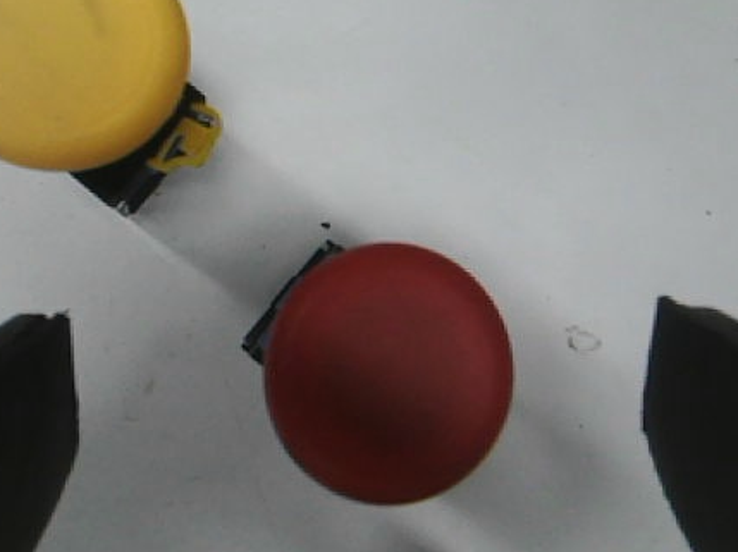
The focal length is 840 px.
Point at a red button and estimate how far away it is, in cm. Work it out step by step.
Location: (387, 368)
Edges: (388, 245), (388, 502)
Apparent size = 502 − 245 = 257 px
Actual size ≈ 3.8 cm
Depth = focal length × actual size ÷ apparent size = 840 × 3.8 ÷ 257 = 12.4 cm
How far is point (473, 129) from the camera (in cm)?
21.6
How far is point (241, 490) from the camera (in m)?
0.19
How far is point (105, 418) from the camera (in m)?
0.19
